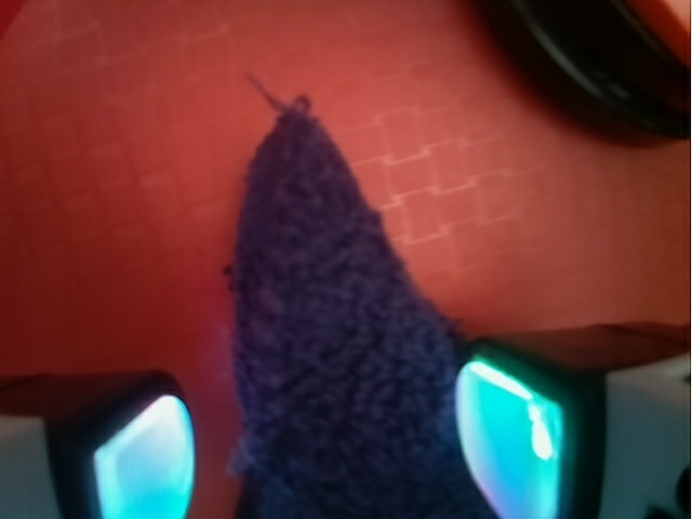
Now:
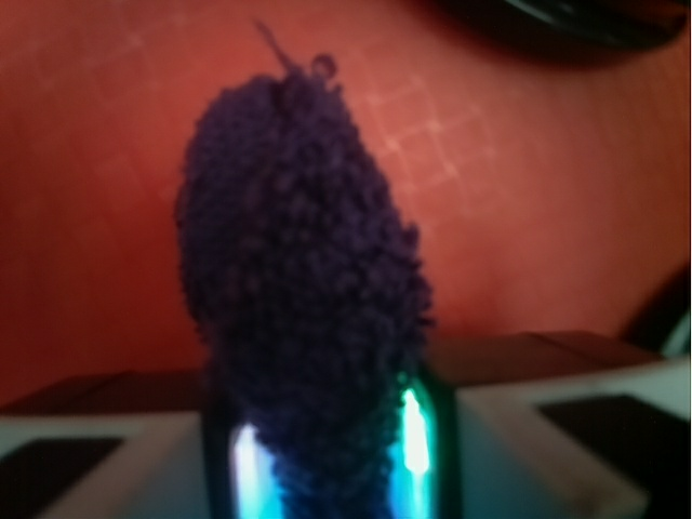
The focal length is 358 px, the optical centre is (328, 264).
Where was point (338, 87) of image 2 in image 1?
moved
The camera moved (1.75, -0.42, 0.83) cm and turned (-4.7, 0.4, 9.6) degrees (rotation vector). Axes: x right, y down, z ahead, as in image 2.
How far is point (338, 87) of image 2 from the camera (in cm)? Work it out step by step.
Same point in image 1: it moved, so can't triangulate
Depth by eye ≈ 6.3 cm
